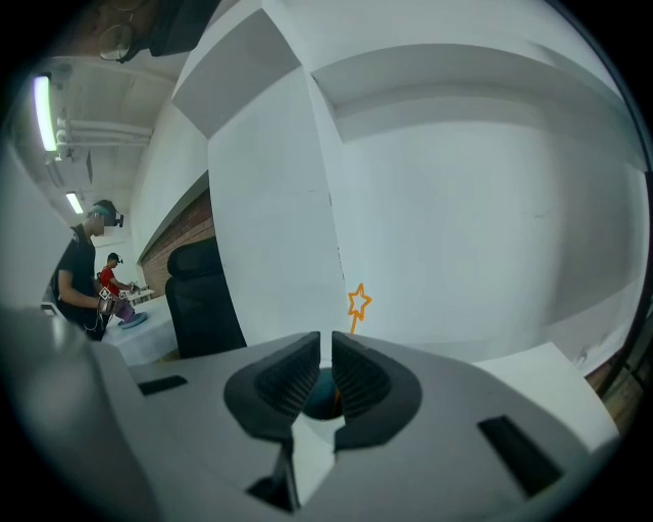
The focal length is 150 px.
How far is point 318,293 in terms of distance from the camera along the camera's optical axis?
30.5 cm

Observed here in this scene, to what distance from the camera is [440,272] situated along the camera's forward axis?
34.9cm

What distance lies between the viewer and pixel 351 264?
0.32 metres

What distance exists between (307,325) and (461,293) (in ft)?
1.35

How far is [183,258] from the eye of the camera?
1.800 feet

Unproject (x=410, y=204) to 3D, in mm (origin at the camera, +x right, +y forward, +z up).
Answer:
(210, 345, 141)

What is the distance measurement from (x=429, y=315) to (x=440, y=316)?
3.4cm

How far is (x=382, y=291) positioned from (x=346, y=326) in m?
0.18

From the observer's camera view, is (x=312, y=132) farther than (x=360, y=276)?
No

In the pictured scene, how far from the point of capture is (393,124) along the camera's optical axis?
0.31 metres

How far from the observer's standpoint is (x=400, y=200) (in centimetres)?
35.3

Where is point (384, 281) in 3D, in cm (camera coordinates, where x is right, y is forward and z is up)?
(16.1, 41.4, -5.9)

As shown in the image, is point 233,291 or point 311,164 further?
point 233,291

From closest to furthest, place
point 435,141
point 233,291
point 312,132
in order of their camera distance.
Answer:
point 312,132 < point 435,141 < point 233,291

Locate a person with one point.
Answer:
[87, 269]

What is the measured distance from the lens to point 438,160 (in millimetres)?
292

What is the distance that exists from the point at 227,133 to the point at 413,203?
21.86 inches

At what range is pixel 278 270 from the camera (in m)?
0.34
